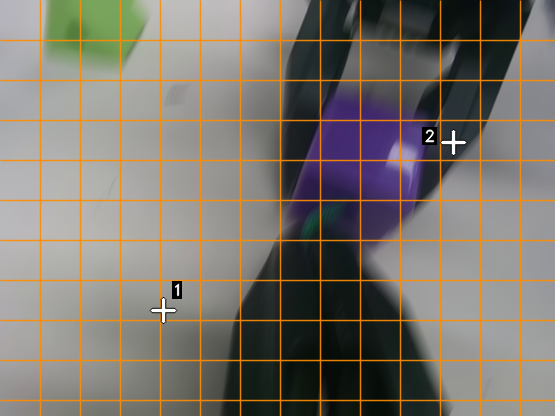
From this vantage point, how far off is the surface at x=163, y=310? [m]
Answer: about 0.090 m
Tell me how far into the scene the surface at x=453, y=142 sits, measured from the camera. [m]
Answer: about 0.089 m
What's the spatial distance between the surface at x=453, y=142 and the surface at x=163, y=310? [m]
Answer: about 0.089 m
